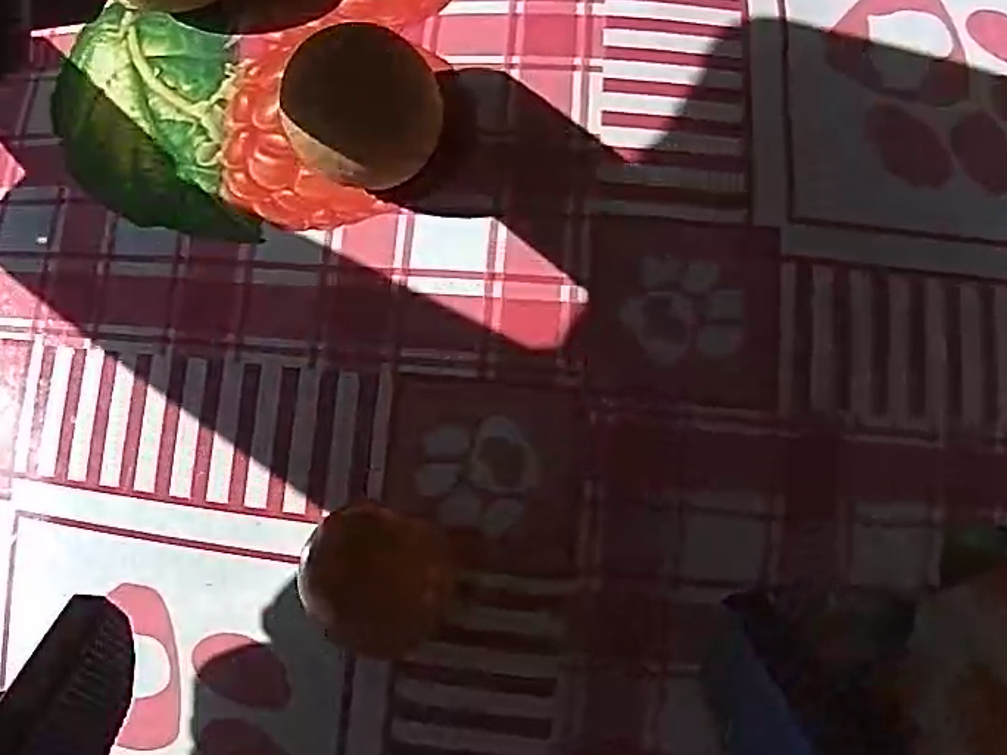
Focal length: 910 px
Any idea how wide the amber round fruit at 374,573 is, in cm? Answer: The real-world width of the amber round fruit at 374,573 is close to 2.1 centimeters.
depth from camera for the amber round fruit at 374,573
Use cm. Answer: The amber round fruit at 374,573 sits 11.9 centimeters from the camera.
